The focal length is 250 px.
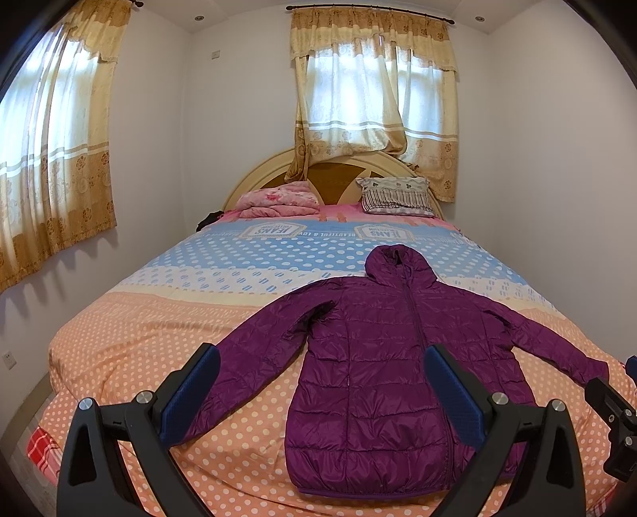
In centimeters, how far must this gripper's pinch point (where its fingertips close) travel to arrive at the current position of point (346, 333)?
34.6

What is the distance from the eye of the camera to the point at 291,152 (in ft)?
6.031

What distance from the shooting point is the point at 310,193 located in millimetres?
1720

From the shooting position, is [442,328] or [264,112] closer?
[442,328]

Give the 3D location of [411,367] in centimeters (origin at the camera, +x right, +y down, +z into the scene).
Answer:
(15.2, 15.6, 36.8)

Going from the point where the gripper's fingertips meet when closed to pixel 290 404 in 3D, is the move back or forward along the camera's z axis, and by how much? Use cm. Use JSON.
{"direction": "forward", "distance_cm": 19.2}

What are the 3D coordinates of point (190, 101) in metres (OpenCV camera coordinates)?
(-1.260, -1.677, 1.702)

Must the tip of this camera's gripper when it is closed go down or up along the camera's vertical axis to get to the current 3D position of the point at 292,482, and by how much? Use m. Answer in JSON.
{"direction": "down", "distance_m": 0.226}

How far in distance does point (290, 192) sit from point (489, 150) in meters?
1.811

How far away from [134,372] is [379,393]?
0.449 m

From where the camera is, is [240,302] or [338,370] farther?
[240,302]

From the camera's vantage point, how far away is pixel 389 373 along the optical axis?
1.192 ft

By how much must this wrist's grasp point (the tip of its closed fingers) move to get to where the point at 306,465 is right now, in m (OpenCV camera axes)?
(-0.016, 0.203, 0.104)

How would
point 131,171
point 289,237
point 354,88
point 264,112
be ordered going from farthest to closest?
1. point 264,112
2. point 354,88
3. point 131,171
4. point 289,237

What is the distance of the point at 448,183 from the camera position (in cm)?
179.6

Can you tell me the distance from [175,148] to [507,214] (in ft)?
10.108

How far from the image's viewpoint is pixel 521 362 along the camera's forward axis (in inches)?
13.62

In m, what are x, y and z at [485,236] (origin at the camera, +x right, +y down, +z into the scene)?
(1.558, -0.355, 1.918)

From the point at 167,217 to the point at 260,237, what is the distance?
1417mm

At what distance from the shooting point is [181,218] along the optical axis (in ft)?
7.059

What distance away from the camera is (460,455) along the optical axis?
0.695 ft

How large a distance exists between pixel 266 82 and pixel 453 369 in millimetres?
2343

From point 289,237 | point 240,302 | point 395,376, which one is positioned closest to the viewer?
point 395,376

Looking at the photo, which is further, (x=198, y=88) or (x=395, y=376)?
(x=198, y=88)

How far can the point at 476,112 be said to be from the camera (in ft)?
4.872

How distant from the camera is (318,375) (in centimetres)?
37.3

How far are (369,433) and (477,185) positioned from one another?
7.366 feet
